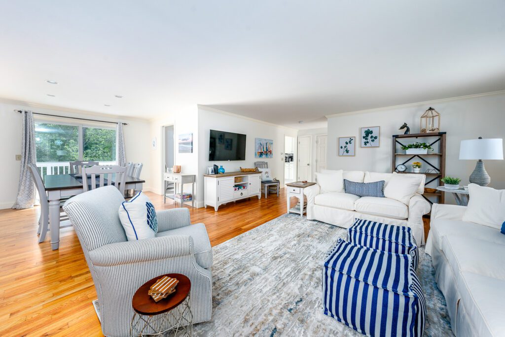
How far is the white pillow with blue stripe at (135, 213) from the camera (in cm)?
138.5
